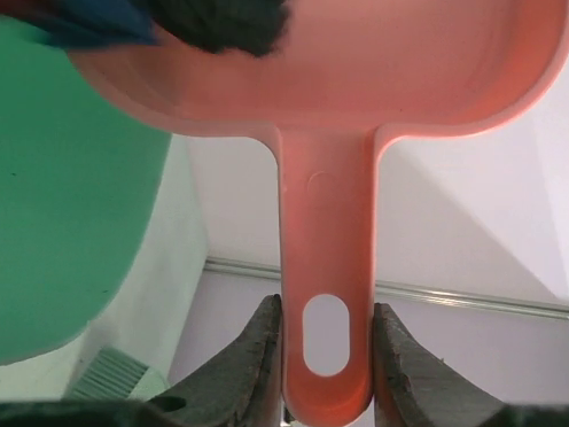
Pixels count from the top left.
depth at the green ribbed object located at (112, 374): 0.65 m
